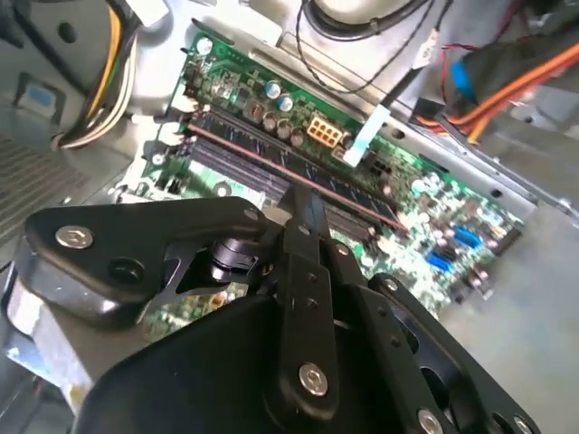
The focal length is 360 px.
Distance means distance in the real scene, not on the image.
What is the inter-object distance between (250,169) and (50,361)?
164 mm

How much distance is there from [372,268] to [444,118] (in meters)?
0.128

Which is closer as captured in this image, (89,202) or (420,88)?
(89,202)

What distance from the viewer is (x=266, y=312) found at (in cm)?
8.4

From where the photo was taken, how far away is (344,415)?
64 millimetres

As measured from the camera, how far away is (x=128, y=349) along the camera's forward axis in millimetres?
65

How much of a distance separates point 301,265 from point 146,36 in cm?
17.3

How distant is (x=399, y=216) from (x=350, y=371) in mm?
161

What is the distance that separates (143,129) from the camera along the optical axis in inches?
8.66

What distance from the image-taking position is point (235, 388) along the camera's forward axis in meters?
0.062

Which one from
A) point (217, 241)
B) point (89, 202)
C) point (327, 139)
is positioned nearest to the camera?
point (217, 241)

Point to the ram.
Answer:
(245,150)

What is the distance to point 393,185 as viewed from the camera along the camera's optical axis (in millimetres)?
230

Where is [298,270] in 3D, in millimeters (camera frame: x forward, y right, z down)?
(93, 2, 14)

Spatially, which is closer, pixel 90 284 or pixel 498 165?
pixel 90 284

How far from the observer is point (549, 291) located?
0.704 ft

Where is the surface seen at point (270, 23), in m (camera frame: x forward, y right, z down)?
(0.190, -0.010, -0.104)

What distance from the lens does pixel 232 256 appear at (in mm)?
106
